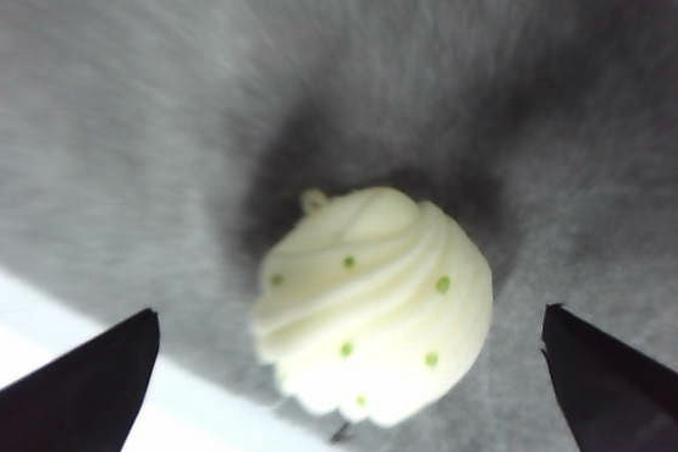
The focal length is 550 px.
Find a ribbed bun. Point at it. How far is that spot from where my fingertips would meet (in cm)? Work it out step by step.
Where the fingertips would meet: at (355, 326), depth ≈ 12.3 cm
Ribbed bun: at (371, 303), depth ≈ 12.0 cm
Forward = object depth − fingertip depth = 12.0 − 12.3 = -0.3 cm
Right of the fingertips ≈ 0.4 cm
Down from the fingertips ≈ -0.6 cm
Total distance = √(forward² + right² + down²) = √((-0.3)² + 0.4² + (-0.6)²) = 0.8 cm
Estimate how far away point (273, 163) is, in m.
0.14
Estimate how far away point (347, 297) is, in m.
0.12
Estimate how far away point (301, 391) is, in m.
0.13
